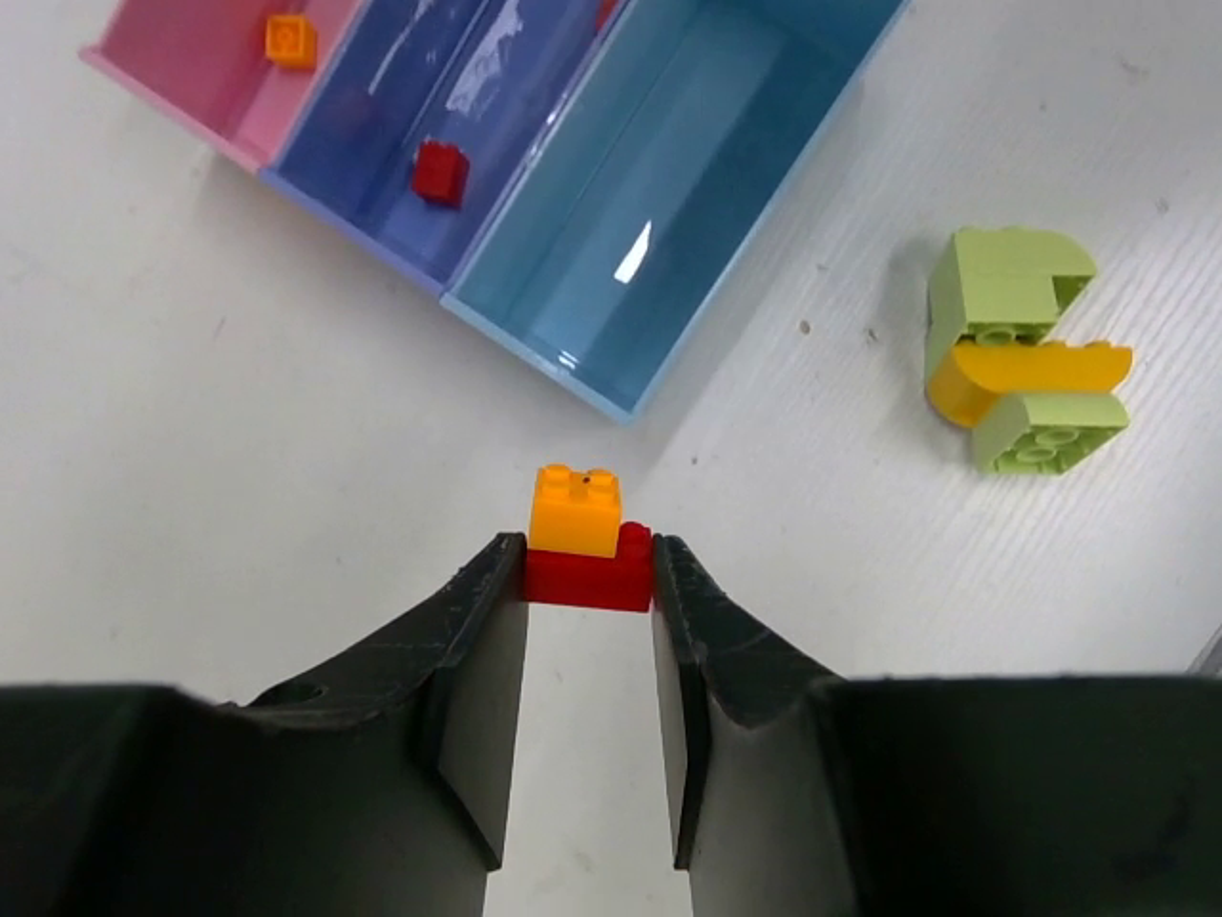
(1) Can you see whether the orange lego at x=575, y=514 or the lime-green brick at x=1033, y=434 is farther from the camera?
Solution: lime-green brick
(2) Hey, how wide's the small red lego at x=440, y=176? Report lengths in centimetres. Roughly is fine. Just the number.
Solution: 2
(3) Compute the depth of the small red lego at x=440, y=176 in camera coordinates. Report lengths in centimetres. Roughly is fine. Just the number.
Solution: 30
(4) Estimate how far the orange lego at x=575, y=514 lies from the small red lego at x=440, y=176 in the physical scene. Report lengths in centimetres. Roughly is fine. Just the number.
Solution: 21
